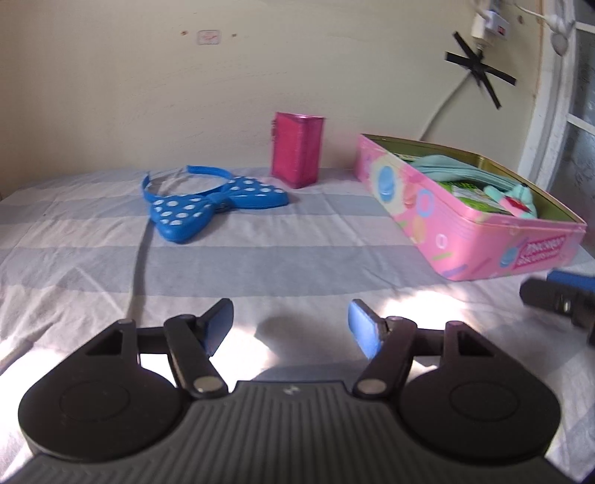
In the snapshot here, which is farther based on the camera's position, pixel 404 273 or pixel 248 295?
pixel 404 273

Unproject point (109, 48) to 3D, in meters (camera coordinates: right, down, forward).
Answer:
(-0.282, -0.297, 0.285)

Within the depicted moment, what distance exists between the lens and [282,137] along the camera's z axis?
36.1 centimetres

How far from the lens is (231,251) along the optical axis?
0.775 ft

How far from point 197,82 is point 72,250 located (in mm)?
294

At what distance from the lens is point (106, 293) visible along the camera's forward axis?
177 mm

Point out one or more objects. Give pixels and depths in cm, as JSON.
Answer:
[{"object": "pink upright box", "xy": [296, 150], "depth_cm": 34.5}, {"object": "white-dotted bow", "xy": [208, 203], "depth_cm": 27.8}, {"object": "striped bed sheet", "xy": [260, 260], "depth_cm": 22.8}, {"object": "open pink macaron tin", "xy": [483, 245], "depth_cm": 19.7}]

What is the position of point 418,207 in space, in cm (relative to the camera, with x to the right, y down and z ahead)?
(13.0, -3.2, 25.7)

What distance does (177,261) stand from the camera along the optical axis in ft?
0.714

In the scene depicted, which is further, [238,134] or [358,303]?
[238,134]

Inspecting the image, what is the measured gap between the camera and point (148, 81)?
13.22 inches

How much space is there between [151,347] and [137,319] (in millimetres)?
97

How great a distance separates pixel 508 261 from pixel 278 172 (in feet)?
1.037

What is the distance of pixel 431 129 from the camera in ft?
1.471

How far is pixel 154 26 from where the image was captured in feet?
0.935

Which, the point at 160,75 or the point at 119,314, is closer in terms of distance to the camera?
the point at 119,314

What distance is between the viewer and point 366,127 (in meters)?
0.435

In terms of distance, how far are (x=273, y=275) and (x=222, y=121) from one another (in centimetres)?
29.4
